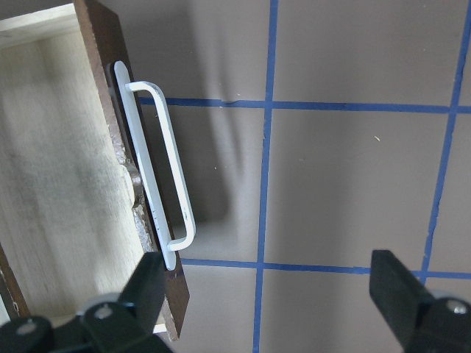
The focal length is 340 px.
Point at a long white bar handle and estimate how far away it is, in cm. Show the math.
Pixel: (128, 87)
Endpoints: (139, 81), (181, 249)
Apparent size = √((181 − 139)² + (249 − 81)²) = 173 px
Physical size ≈ 16.4 cm
Depth = focal length × physical size / apparent size = 340 × 16.4 / 173 = 32.2 cm
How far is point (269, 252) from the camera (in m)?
0.513
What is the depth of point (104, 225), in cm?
38.4
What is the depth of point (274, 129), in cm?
46.6
